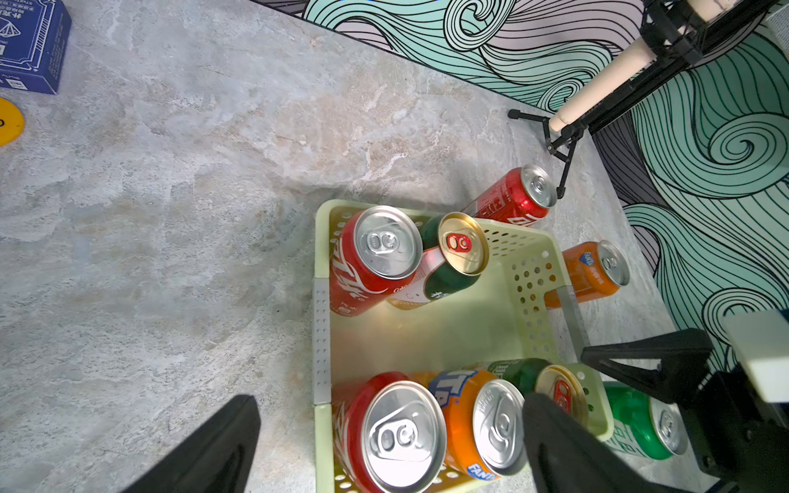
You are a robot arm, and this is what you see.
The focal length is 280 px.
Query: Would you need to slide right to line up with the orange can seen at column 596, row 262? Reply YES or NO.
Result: YES
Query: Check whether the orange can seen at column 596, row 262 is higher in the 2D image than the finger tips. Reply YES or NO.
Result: YES
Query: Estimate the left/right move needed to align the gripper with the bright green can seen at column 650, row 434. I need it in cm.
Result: Right: 24.1 centimeters
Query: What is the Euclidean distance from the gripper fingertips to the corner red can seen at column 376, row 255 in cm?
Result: 10.9 centimeters
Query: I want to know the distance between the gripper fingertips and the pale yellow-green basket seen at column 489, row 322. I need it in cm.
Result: 29.3 centimeters
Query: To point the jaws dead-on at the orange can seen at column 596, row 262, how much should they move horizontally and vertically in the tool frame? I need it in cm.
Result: Right: 23.6 centimeters, down: 6.4 centimeters
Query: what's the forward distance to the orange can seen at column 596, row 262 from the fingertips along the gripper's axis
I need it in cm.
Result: 21.3 centimeters
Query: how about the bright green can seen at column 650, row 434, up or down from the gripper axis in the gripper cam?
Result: Down
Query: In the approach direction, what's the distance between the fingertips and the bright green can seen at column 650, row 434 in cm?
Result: 9.3 centimeters
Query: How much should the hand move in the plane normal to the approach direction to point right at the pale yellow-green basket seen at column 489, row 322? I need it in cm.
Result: Right: 12.9 centimeters, down: 14.9 centimeters
